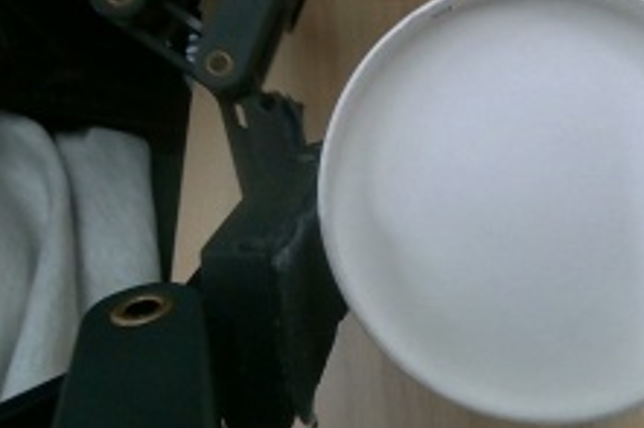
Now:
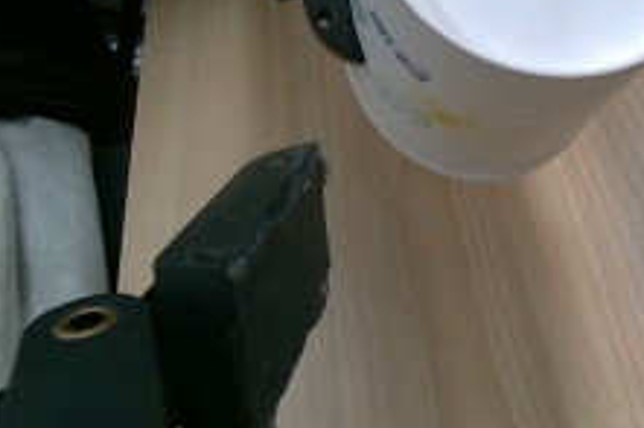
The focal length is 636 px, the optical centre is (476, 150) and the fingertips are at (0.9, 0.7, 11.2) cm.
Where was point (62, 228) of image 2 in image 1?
[120, 242]
